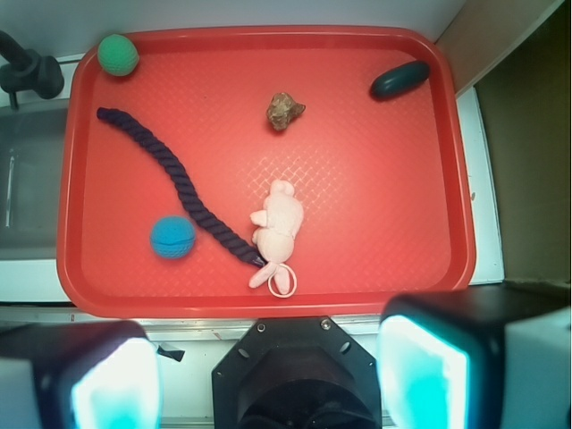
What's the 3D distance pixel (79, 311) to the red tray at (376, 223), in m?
0.313 meters
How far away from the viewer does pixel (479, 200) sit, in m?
0.305 meters
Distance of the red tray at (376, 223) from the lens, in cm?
29.9 centimeters
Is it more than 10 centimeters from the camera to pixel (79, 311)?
yes
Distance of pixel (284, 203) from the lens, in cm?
27.0 centimeters
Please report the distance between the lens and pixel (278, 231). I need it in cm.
26.6 centimeters
